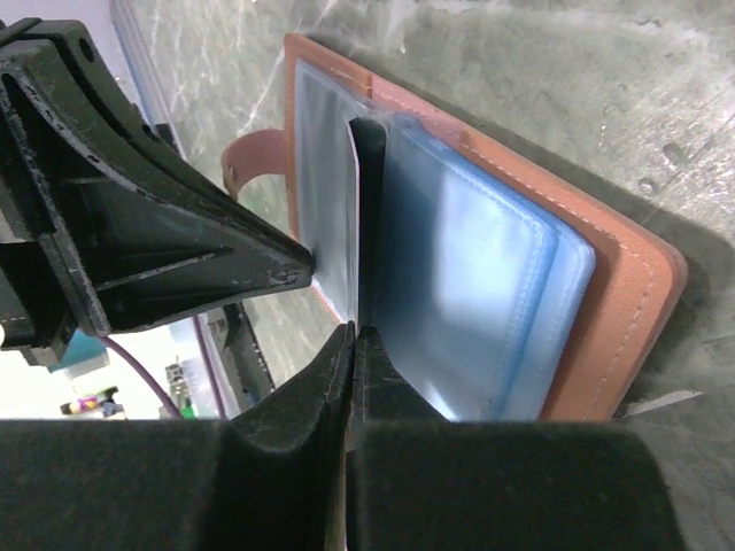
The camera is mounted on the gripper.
How far away does pixel [532, 62] sit from the point where this was shot? ~0.100 m.
Which is farther from the spot the photo was taken from, pixel [324, 123] or pixel [114, 375]? Pixel [114, 375].
How far is pixel [397, 137] from where the picture was taken? ~0.138 m.
As seen in the photo, which lies farther from the camera: pixel [191, 31] or pixel [31, 189]? Pixel [191, 31].
From where this photo was taken, how far away is pixel [631, 154]? ~0.087 m.
